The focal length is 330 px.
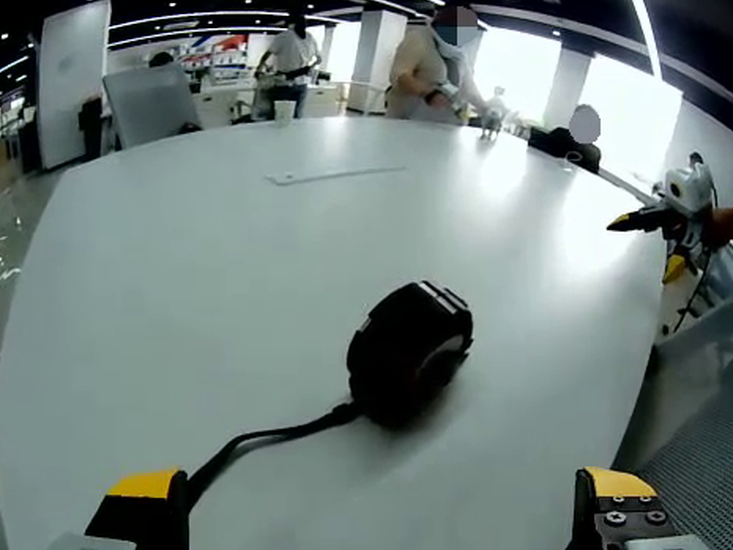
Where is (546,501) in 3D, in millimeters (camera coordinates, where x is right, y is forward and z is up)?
(127, 170, -158)

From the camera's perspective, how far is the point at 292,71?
2.260 metres

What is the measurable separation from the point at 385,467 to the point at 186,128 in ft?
4.285

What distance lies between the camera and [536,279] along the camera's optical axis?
416mm

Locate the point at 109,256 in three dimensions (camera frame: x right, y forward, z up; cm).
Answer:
(-33.3, 33.8, 3.8)

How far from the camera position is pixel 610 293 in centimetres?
43.3

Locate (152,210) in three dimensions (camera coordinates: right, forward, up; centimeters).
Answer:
(-34.1, 44.6, 11.4)

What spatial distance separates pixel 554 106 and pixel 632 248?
4738mm

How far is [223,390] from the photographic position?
8.64 inches

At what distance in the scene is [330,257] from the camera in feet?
1.258

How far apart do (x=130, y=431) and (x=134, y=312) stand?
13.0cm

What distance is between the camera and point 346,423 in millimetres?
212

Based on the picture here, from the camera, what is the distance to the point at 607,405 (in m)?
0.246

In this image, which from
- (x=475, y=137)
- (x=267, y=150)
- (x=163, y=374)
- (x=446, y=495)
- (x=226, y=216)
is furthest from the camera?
(x=475, y=137)

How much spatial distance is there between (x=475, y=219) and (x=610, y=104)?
16.350ft

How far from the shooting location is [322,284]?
0.339 meters

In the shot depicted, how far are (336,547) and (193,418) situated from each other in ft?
0.426

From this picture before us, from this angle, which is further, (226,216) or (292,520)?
(226,216)

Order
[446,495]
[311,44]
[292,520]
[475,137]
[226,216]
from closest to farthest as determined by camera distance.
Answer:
[292,520], [446,495], [226,216], [475,137], [311,44]

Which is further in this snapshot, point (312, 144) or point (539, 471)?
point (312, 144)

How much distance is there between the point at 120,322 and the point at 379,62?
6.003m

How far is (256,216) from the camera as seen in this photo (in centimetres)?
44.8

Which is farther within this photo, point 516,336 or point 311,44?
point 311,44
